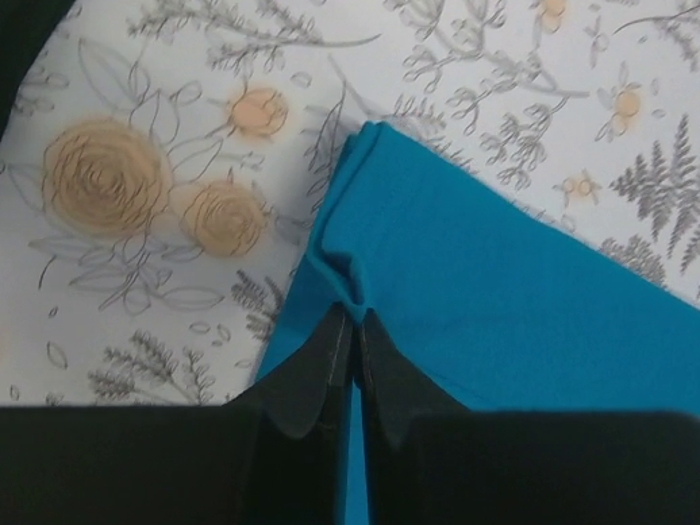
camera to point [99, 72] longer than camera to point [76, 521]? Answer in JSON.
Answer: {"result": true}
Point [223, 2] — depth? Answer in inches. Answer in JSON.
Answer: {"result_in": 7.0}
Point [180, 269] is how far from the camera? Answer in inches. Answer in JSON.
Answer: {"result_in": 7.4}
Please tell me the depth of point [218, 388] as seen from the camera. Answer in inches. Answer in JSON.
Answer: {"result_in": 7.8}
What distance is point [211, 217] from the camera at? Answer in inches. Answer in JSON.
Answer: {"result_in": 7.4}
